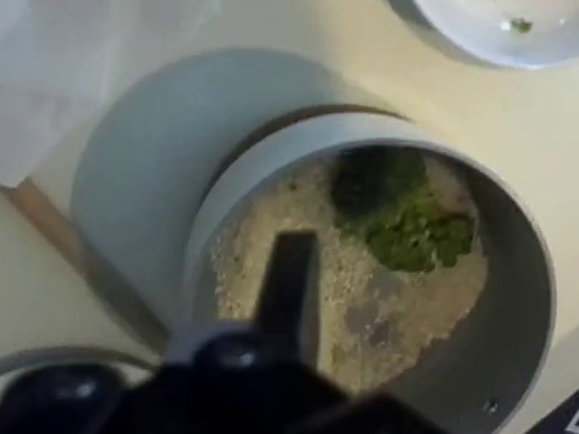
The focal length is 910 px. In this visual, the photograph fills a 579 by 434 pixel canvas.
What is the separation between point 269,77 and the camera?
0.561m

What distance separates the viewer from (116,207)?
56.6 centimetres

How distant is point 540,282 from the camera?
1.670 feet

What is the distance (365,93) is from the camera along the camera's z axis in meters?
0.572

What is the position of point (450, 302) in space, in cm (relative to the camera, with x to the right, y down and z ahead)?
(10.9, 5.7, 60.8)

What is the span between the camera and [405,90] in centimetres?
57.4

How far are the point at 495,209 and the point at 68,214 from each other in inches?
10.10

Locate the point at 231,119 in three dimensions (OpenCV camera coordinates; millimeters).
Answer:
(-34, -61, 564)

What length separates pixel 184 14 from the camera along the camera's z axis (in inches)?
21.32

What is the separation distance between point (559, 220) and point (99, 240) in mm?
305

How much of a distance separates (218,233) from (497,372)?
0.203 meters

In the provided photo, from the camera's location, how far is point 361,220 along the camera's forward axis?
0.582 m

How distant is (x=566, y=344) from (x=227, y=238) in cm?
26.1

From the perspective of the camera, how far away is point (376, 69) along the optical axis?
56.8 centimetres

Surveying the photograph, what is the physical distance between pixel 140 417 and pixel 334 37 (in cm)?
46.7

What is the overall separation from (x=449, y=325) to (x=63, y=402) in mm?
524

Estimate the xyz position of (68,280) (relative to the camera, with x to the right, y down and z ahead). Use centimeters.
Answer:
(-13.2, 3.8, 57.4)

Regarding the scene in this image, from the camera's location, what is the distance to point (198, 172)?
22.45 inches
